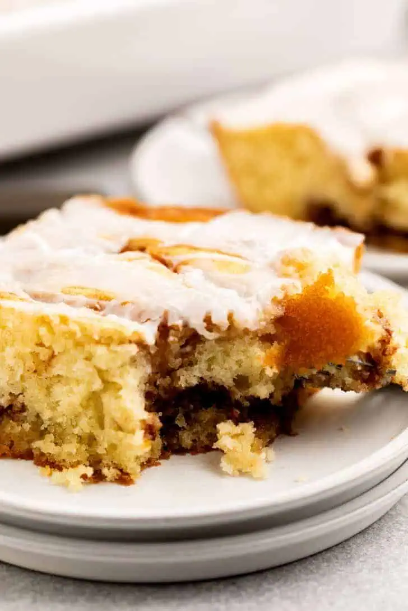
How far is the cake crumb at (242, 450) from where the picture was taken?
(a) 39 centimetres
(b) 83 centimetres
(c) 18 centimetres
(d) 175 centimetres
a
Please estimate the real-world length of the cake crumb at (242, 450), taking its longest visible dimension.
(a) 2 centimetres
(b) 3 centimetres
a
